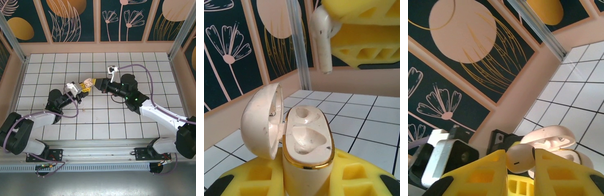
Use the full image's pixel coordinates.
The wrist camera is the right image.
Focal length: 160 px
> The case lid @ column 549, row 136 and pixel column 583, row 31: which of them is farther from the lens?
Pixel column 583, row 31 is the more distant one.
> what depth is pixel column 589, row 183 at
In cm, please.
It's roughly 5.4 centimetres from the lens.
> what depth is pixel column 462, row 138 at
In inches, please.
Roughly 6.7 inches.
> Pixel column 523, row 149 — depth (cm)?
8.6 centimetres from the camera.
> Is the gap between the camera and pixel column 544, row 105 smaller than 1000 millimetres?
Yes
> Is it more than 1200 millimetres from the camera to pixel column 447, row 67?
No
